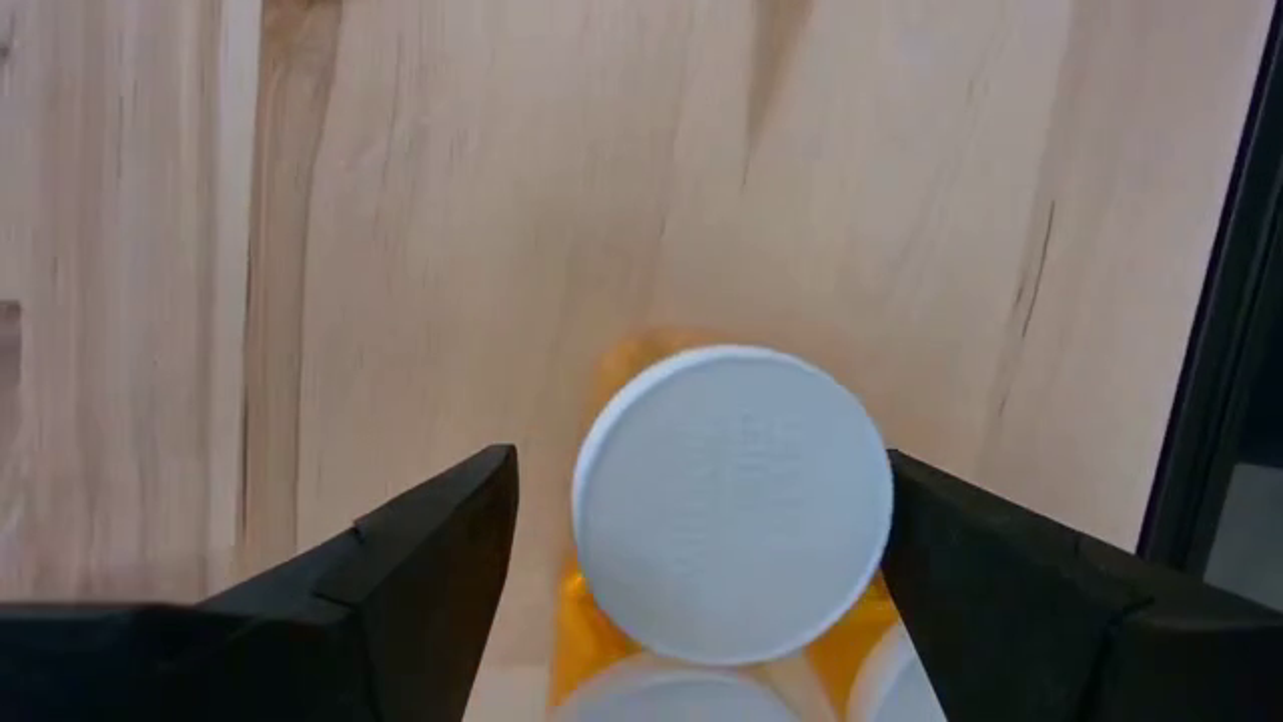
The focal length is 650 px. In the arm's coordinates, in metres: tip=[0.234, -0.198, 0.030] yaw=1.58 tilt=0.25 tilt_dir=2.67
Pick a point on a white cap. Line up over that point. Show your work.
White cap: at (732, 500)
Where the gripper would land: (705, 479)
Error right in the picture ≈ 0.000 m
Error up in the picture ≈ 0.003 m
Picture right, in the arm's axes = (cos(yaw), sin(yaw)) = (cos(1.58), sin(1.58)) = (-0.009, 1.000)
Picture up, in the arm's axes = (-sin(yaw), cos(yaw)) = (-1.000, -0.009)
Move = error right × picture right + error up × picture up = 0.000 × (-0.009, 1.000) + 0.003 × (-1.000, -0.009) = (-0.003, 0.000) m
Target = tip + move = (0.234, -0.198) + (-0.003, 0.000) = (0.231, -0.198) m
Length of the move = √((-0.003)² + 0.000²) = 0.003 m
Lined up to begin with (within 0.02 m)? 0.003 < 0.02, so yes
